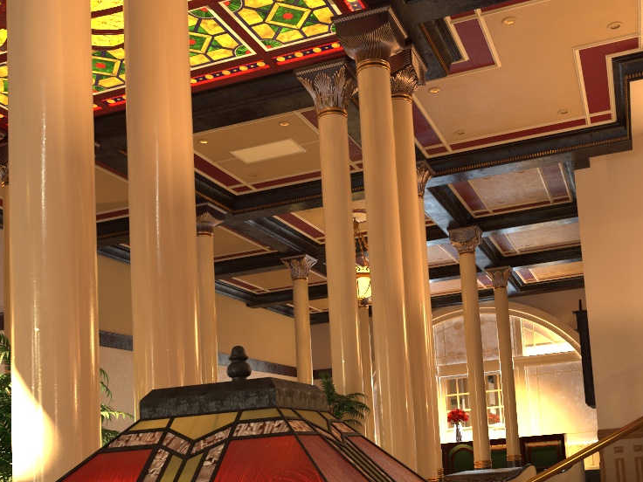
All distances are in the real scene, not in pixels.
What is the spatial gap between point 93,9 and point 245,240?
9.73 meters

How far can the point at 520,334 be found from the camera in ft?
78.1

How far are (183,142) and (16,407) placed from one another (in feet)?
5.78

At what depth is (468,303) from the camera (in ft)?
52.2

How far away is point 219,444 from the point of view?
0.42 meters

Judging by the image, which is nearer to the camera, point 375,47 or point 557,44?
point 375,47

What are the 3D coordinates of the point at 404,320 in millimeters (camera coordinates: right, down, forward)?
(854, 810, 7818)

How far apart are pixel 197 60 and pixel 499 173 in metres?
5.72

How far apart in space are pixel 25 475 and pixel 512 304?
872 inches

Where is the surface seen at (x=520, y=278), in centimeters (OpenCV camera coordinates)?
(603, 111, 2278)

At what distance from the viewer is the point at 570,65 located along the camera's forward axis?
10430 millimetres

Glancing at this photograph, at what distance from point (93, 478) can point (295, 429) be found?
0.38 ft

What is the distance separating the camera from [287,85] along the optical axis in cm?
1035

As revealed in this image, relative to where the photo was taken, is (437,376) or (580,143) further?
(437,376)

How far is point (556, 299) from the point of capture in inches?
936

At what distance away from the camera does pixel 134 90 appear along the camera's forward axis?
4465 mm

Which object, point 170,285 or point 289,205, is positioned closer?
point 170,285

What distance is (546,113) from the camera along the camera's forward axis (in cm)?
1182

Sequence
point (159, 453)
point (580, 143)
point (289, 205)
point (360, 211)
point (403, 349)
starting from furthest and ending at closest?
1. point (360, 211)
2. point (289, 205)
3. point (580, 143)
4. point (403, 349)
5. point (159, 453)

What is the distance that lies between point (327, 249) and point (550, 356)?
16135 millimetres

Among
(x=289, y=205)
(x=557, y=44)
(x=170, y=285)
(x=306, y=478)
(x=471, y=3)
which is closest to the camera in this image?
(x=306, y=478)

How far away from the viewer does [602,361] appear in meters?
12.3

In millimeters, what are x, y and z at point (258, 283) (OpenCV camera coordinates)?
(-1747, 1202, 21552)
